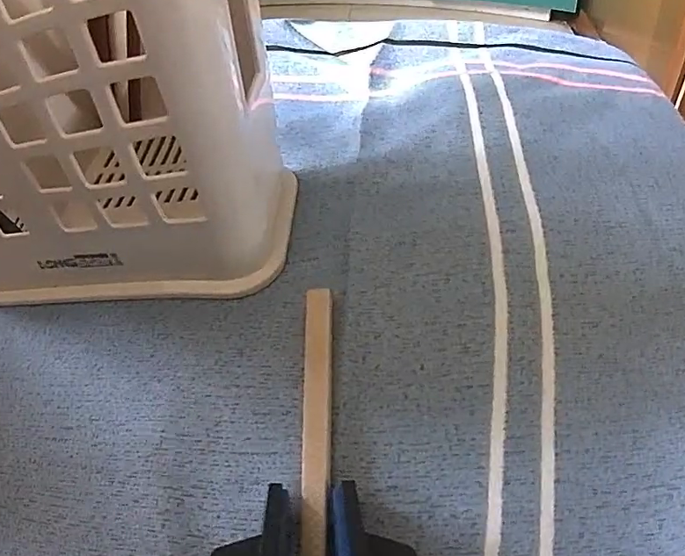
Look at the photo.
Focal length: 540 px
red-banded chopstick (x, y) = Not found.
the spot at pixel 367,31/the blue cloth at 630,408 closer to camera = The blue cloth at 630,408.
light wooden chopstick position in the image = 316,424
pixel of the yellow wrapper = No yellow wrapper visible.
